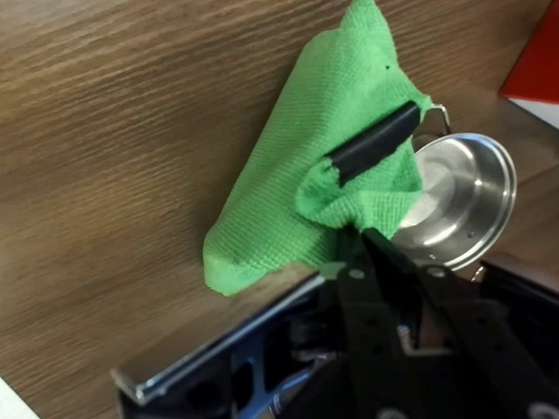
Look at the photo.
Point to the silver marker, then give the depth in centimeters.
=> not in frame
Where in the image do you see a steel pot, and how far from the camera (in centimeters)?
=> (467, 198), 30cm
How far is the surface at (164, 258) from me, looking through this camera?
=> 28cm
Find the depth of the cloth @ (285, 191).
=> 17cm
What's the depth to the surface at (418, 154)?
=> 28cm
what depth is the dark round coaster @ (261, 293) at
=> not visible
